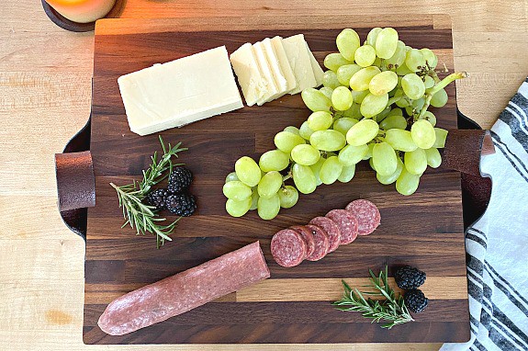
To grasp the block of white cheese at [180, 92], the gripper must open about 5.1 cm.
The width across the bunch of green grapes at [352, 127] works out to 11.7 cm.
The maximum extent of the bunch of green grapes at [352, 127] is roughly 19.5 cm.
